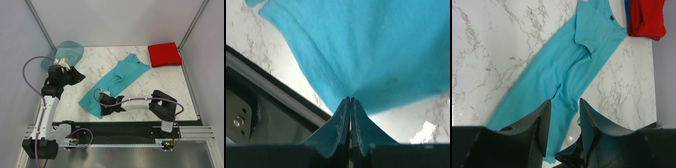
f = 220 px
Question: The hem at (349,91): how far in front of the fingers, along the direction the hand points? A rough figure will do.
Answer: 13 mm

